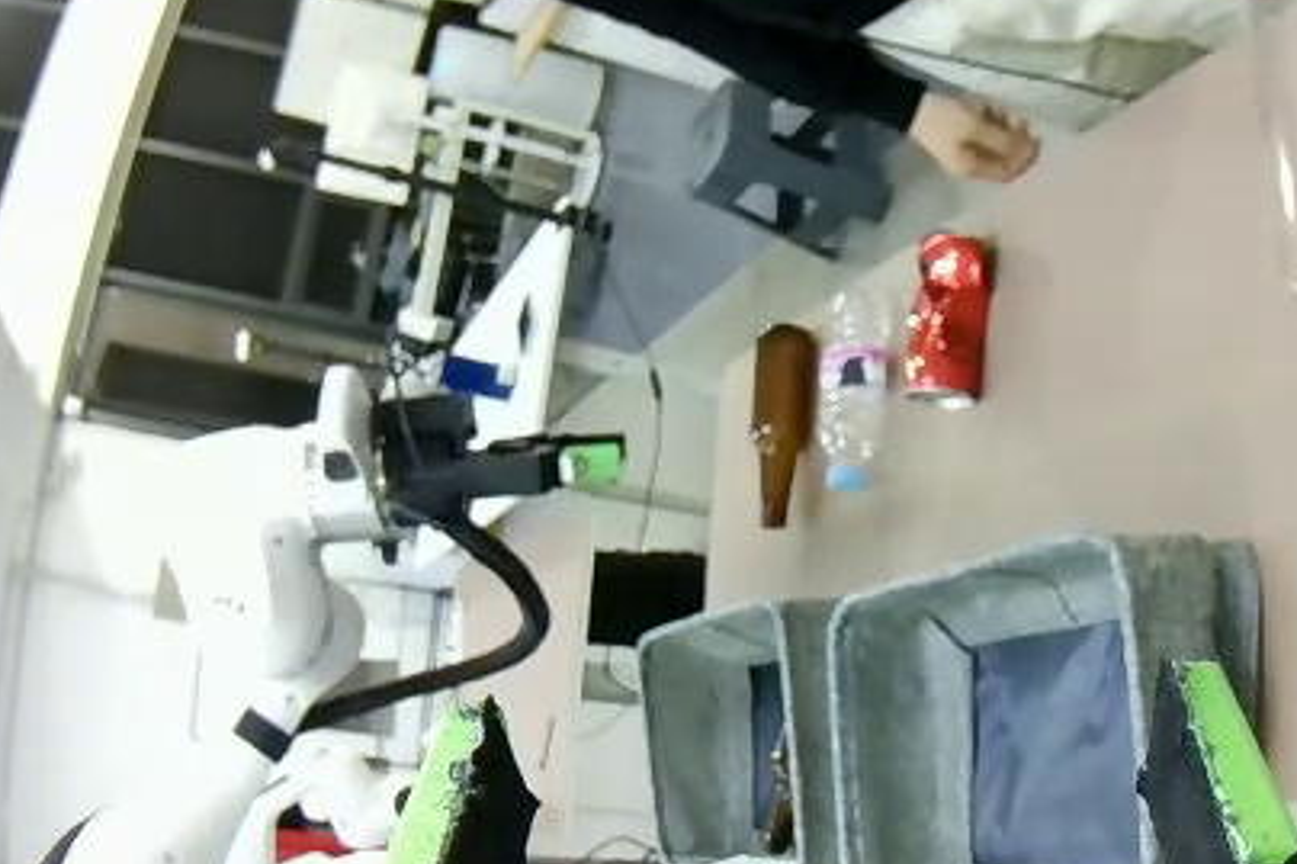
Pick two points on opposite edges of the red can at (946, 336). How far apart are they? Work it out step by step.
Real size ≈ 12.6 cm
Edge pixels: (939, 406), (958, 237)
Size in the image = sqrt((958 - 939)^2 + (406 - 237)^2) = 170 px
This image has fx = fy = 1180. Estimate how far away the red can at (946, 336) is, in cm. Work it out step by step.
Depth = focal length * real size / size in the image = 1180 * 12.6 / 170 = 87.5 cm
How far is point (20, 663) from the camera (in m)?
4.61
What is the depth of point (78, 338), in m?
5.26
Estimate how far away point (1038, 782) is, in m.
0.71
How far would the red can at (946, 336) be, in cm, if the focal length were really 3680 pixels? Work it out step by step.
Depth = focal length * real size / size in the image = 3680 * 12.6 / 170 = 272.8 cm
